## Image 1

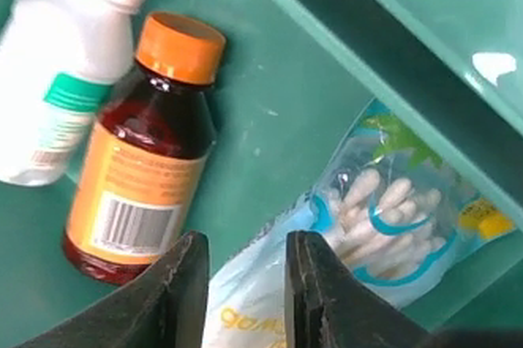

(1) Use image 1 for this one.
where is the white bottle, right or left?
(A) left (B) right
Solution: (A) left
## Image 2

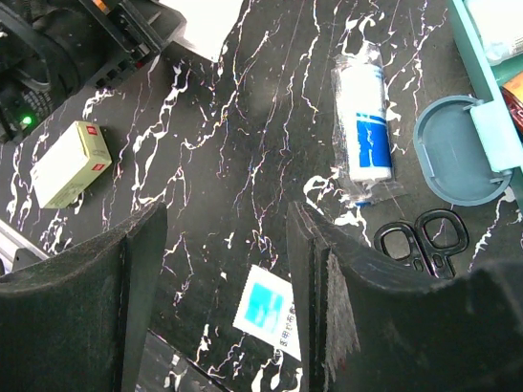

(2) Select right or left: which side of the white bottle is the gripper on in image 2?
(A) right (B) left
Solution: (B) left
